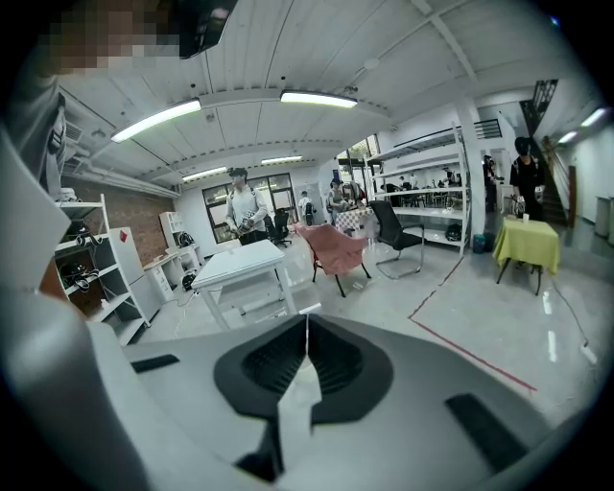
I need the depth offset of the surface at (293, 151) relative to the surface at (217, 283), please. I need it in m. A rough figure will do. 3.1m
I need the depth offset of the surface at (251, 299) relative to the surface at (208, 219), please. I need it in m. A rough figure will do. -3.6m
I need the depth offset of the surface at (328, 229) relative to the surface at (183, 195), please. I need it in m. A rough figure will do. -2.7m
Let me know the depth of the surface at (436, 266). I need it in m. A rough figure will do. 1.6m
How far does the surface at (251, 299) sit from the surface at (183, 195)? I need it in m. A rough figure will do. 5.4m
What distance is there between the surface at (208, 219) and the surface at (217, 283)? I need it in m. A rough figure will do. 4.9m
